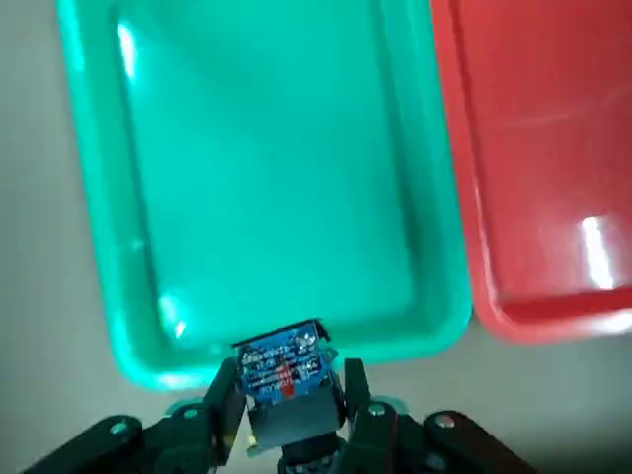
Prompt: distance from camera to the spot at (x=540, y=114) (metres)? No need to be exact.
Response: 0.29

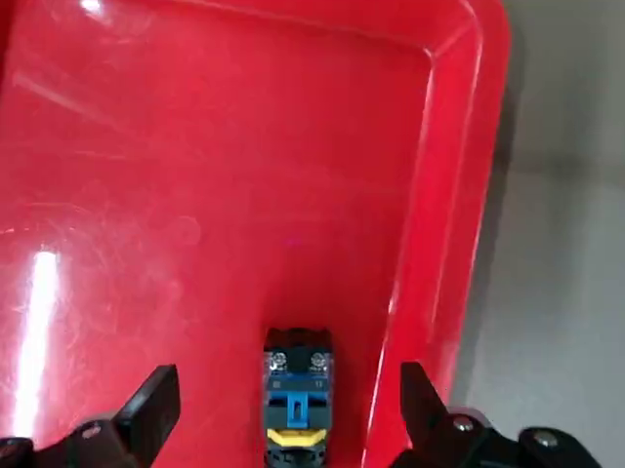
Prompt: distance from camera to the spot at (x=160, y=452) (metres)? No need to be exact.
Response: 0.19

